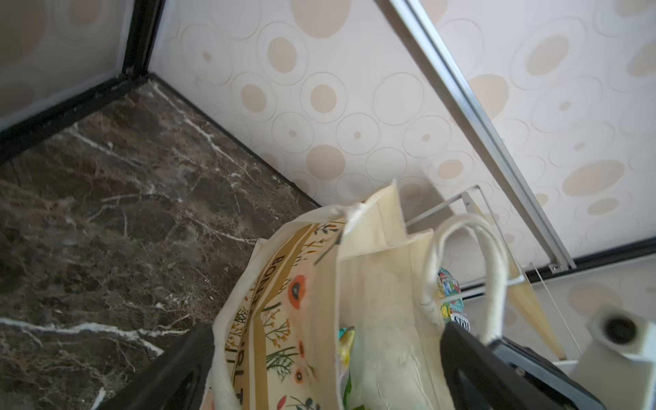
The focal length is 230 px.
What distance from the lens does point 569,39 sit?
0.381 m

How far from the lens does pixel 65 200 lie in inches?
11.74

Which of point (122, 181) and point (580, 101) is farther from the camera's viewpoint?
point (580, 101)

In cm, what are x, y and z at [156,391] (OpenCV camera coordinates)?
(-4.7, 4.9, 6.4)

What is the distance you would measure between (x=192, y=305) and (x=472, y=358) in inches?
14.88

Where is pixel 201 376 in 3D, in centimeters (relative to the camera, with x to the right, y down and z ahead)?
(-4.7, 6.1, 8.7)

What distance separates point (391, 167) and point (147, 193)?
1.711 ft

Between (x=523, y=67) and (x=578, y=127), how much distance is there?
0.622 feet

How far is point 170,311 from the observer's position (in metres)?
0.323

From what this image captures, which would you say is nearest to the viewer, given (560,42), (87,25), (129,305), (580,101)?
(129,305)

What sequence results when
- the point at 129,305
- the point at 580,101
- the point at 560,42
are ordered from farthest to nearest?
the point at 580,101 > the point at 560,42 > the point at 129,305

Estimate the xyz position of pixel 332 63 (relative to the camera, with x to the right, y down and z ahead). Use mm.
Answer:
(15, -264, 454)

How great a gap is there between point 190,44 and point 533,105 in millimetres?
693

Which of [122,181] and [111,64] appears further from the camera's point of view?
[111,64]

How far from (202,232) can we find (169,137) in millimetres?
190

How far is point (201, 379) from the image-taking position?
3.40 inches

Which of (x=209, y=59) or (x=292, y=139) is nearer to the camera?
(x=209, y=59)

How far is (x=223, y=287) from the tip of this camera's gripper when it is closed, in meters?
0.347

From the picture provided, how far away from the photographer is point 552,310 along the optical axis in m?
0.720

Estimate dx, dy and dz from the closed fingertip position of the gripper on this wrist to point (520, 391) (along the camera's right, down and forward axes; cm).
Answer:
(5.3, -0.4, -3.3)

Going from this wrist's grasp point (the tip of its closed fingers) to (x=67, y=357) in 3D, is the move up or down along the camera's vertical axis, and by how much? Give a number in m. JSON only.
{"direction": "down", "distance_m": 0.102}

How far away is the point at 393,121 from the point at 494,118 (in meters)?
0.204

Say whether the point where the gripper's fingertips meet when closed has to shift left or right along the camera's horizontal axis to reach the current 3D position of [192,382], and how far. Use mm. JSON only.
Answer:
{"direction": "left", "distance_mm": 47}

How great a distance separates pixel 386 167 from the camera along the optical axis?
602mm

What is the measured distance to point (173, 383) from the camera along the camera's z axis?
71 millimetres

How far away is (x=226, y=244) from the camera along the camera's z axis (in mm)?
423

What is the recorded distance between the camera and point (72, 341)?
252 mm
